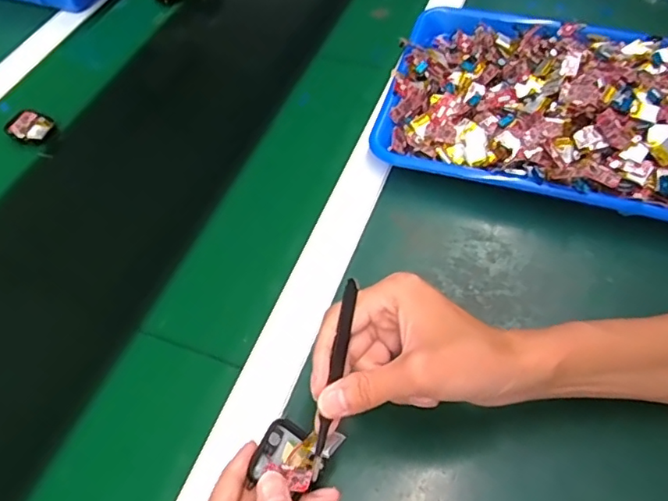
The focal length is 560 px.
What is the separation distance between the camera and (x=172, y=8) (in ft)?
2.40

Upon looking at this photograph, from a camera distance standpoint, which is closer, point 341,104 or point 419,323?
point 419,323

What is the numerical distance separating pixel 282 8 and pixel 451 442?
1972mm

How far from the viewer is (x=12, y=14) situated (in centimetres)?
71.8

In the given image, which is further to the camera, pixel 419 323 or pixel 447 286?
pixel 447 286

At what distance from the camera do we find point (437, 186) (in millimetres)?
494

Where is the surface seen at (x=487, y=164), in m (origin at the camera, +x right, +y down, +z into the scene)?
(0.134, -0.076, 0.487)

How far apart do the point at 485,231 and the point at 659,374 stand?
0.581 feet

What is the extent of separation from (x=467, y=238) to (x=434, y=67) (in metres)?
0.19

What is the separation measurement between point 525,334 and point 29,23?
702 millimetres

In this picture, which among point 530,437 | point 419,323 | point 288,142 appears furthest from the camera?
point 288,142

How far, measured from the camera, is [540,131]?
47.2 centimetres

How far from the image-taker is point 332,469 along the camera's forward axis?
38.1 cm

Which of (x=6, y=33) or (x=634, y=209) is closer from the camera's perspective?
(x=634, y=209)

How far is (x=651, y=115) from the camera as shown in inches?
17.94

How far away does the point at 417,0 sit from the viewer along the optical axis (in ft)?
2.29

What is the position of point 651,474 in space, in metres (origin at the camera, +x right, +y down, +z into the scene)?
(0.202, 0.142, 0.353)

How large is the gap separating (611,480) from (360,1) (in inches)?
22.97

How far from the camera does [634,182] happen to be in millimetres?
454

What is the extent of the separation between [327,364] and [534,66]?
1.325ft

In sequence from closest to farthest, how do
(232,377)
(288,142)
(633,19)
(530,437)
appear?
1. (530,437)
2. (232,377)
3. (288,142)
4. (633,19)

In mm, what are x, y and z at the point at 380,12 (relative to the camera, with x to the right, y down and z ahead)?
(57, -293, 684)

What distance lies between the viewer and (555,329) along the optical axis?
1.125 feet
